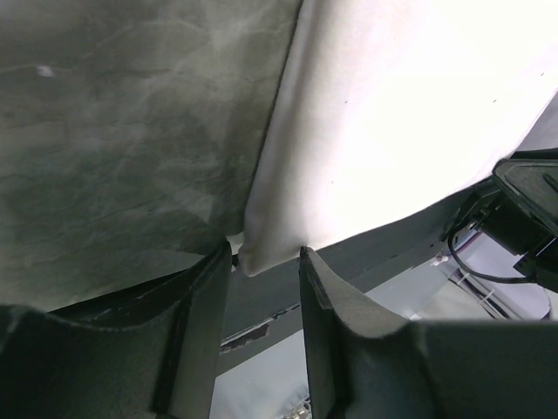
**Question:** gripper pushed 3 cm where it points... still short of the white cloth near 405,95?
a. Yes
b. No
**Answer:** a

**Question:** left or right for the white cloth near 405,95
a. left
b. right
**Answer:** b

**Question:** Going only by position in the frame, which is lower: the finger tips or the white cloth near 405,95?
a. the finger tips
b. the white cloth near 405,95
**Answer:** a

